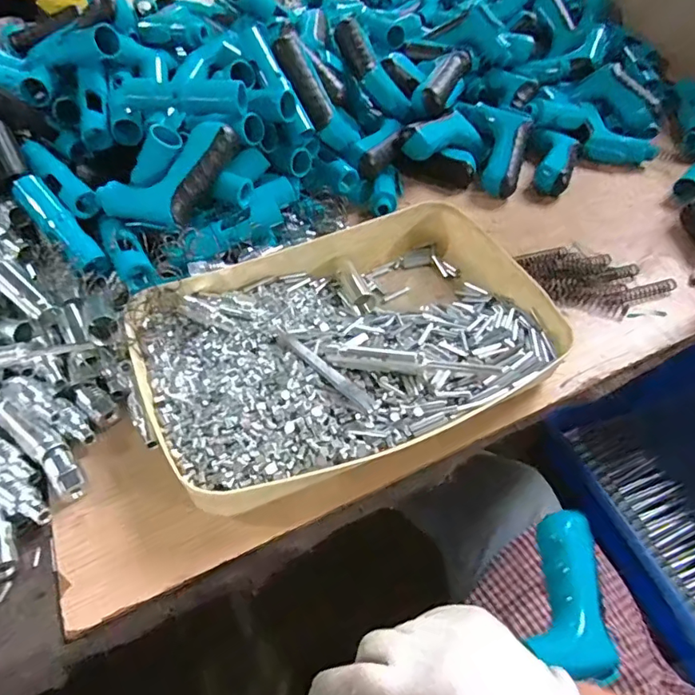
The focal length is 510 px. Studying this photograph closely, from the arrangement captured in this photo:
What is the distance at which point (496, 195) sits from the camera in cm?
61.1

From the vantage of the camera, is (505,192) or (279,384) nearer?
(279,384)

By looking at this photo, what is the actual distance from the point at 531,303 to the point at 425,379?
0.135 meters

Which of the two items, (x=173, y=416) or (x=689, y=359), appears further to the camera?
(x=689, y=359)

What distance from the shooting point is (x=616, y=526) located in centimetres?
55.1

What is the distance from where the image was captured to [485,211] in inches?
23.79

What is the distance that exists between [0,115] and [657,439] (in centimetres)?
96.8

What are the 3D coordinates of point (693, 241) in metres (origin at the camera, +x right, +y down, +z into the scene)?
(0.379, -0.116, 0.556)

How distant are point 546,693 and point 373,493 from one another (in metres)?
0.162

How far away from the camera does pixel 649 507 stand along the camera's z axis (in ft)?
2.129

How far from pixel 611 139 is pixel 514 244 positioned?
0.266 m

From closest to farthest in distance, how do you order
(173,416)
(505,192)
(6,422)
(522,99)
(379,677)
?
(379,677) → (173,416) → (6,422) → (505,192) → (522,99)

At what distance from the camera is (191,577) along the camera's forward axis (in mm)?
335

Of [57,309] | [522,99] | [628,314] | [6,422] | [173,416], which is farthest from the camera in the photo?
[522,99]

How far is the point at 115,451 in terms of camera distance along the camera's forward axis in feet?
1.288

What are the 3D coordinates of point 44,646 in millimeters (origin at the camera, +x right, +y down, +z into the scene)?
(-184, 181, 308)

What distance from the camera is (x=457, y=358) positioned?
0.419 m

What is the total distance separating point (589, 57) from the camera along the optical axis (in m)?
0.739

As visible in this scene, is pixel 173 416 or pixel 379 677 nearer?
pixel 379 677

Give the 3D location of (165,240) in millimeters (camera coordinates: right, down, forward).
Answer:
(-169, -100, 474)

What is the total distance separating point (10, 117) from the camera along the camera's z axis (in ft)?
1.683

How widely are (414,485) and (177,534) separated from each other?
17.6 centimetres

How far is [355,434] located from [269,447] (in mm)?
61
